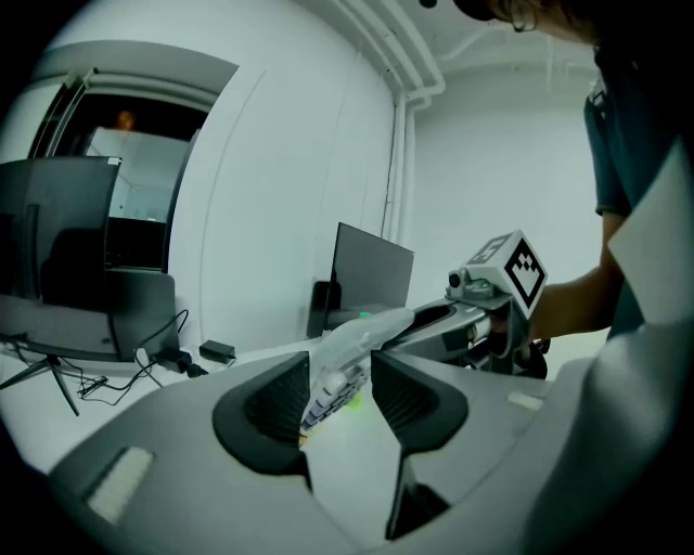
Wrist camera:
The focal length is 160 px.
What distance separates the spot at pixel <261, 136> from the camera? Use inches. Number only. 17.8
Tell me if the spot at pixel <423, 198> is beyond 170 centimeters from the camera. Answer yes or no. No
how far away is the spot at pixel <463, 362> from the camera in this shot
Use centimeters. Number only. 15.4
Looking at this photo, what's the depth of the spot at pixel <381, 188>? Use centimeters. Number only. 103.1
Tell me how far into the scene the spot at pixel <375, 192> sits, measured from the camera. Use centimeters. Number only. 99.2
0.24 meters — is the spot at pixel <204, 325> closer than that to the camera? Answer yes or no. No
